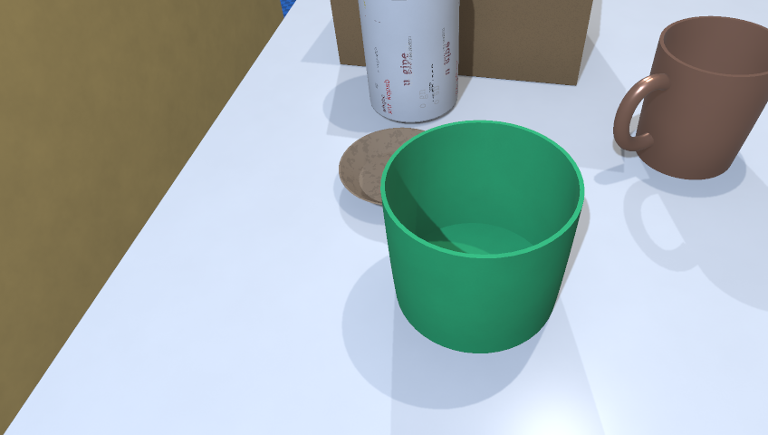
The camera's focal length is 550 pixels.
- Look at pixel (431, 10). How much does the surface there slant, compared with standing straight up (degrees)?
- Around 0°
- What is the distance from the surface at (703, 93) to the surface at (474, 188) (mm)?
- Around 147 millimeters
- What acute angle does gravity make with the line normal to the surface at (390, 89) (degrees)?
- Around 90°
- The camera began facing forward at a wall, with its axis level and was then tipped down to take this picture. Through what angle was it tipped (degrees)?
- Around 46°
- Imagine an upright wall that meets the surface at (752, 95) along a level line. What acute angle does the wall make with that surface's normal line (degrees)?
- Around 88°
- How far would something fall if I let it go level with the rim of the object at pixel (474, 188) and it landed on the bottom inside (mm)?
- Around 80 millimeters
